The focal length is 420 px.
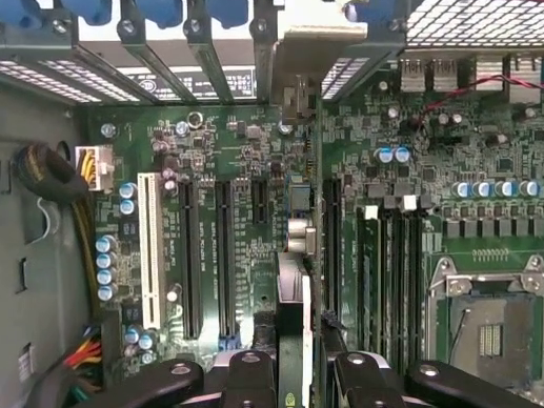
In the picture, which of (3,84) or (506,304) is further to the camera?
(506,304)

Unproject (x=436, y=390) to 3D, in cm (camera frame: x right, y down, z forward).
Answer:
(3.7, 4.2, 9.3)

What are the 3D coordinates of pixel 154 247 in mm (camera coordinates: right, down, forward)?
(-65, 24, 228)

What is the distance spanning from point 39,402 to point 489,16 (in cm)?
24.6

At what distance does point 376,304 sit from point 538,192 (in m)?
0.115

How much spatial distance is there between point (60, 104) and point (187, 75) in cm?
8.7

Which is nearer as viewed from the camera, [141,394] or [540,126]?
[141,394]

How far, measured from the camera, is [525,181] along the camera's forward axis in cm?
24.3

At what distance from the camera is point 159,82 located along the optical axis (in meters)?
0.186

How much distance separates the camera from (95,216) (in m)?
0.238

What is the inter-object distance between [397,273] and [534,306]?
88mm

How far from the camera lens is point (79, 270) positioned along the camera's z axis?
0.764ft

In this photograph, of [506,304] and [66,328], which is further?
[506,304]

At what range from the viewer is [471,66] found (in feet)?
0.694

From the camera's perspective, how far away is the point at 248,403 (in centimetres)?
8.5

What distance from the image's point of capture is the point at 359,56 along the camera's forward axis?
141 millimetres

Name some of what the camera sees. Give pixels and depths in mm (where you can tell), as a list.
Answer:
- CPU socket [488,329]: 248 mm
- gpu [295,303]

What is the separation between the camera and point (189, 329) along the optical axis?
9.51 inches
